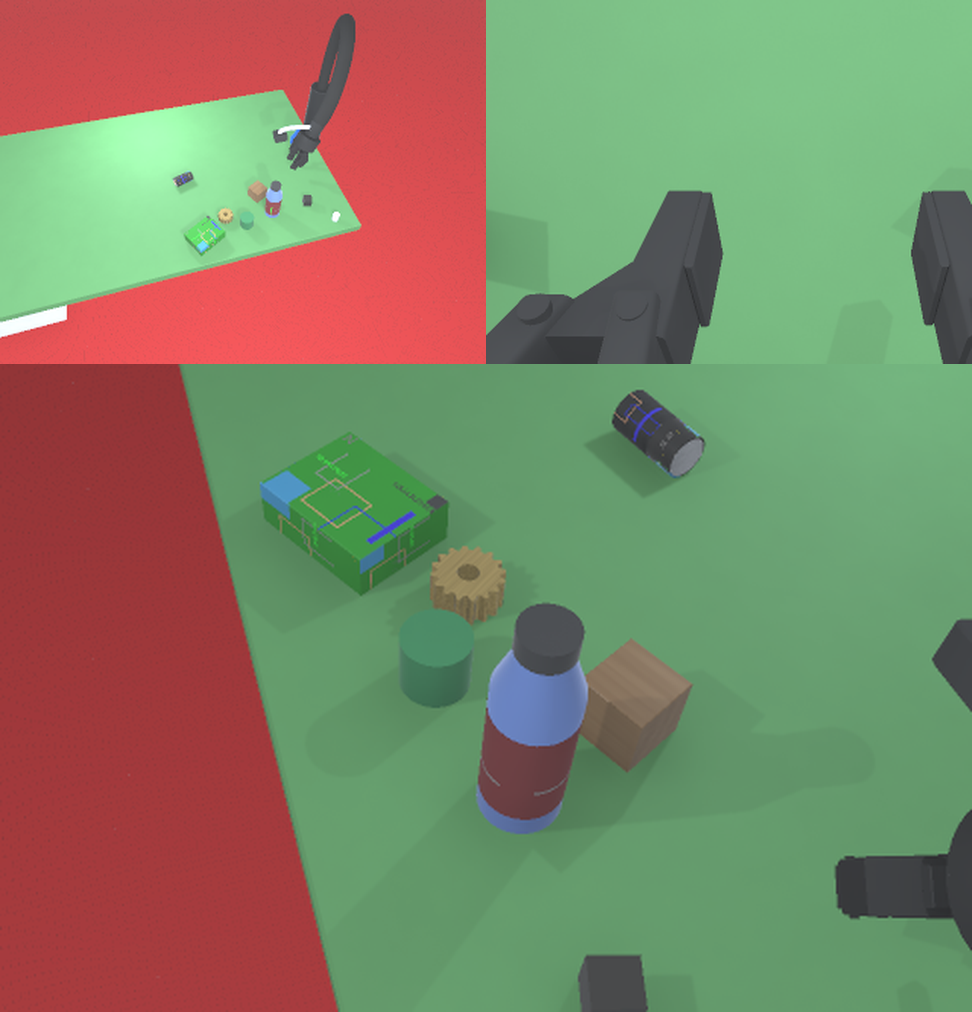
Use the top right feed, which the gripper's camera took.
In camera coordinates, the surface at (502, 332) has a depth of 8.3 centimetres.
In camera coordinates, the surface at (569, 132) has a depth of 16.2 centimetres.
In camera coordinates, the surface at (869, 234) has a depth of 13.4 centimetres.
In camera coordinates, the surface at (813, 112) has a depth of 13.0 centimetres.
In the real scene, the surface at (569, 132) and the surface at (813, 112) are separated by 7.9 centimetres, point to point.
